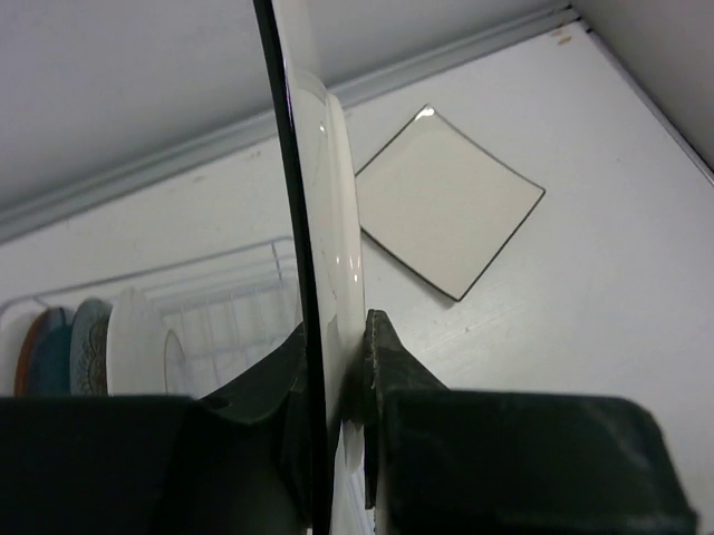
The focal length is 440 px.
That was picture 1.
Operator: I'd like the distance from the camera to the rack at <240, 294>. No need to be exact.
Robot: 547 mm
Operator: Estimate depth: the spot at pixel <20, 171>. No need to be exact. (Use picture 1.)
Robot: 553 mm
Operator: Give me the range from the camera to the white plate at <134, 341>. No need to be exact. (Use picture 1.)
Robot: 327 mm
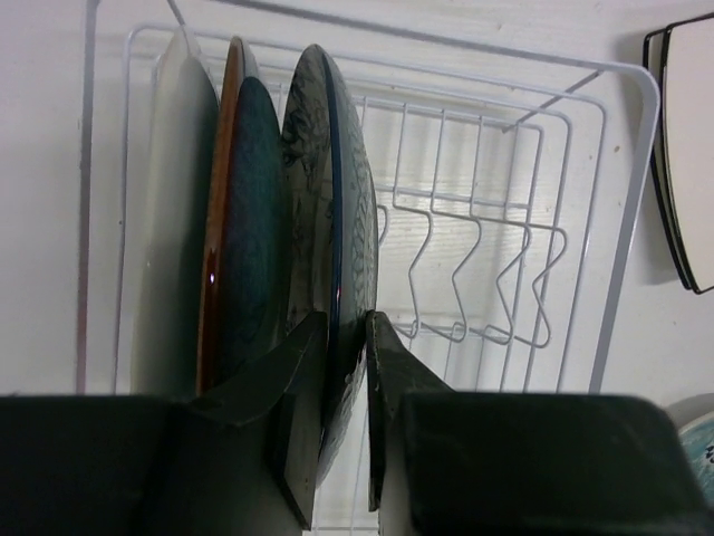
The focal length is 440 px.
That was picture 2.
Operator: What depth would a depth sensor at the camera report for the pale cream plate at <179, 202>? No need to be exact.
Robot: 157 mm
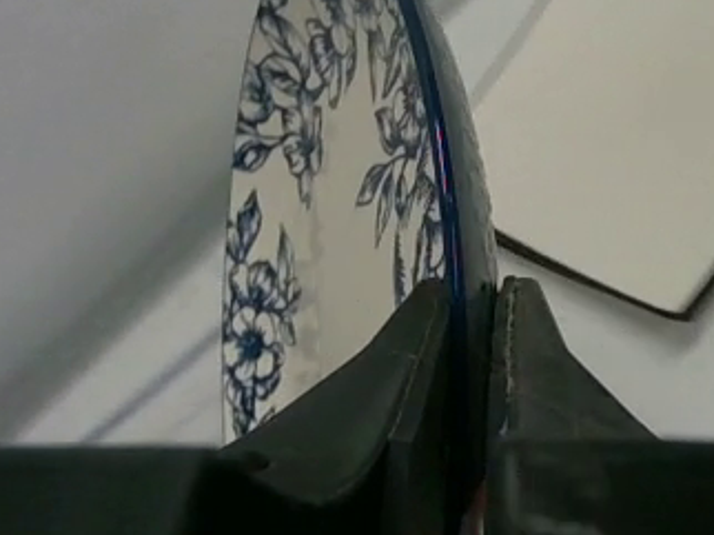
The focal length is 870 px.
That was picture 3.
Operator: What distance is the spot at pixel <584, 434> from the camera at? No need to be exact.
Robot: 80 mm
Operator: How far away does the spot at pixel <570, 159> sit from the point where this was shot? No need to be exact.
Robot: 514 mm
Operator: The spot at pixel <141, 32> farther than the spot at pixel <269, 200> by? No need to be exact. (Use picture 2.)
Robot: 161 mm
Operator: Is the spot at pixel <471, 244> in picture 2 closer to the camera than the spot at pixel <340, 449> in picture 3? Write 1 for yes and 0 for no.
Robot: 0
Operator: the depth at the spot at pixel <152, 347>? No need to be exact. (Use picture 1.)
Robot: 343 mm
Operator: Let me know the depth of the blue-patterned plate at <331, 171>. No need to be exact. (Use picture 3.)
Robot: 238 mm
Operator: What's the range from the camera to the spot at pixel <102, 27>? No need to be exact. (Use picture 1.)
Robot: 449 mm
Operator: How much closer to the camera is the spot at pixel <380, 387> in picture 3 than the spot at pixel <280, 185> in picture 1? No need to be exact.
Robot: 502 mm
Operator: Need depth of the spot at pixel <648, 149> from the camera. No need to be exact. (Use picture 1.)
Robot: 663 mm
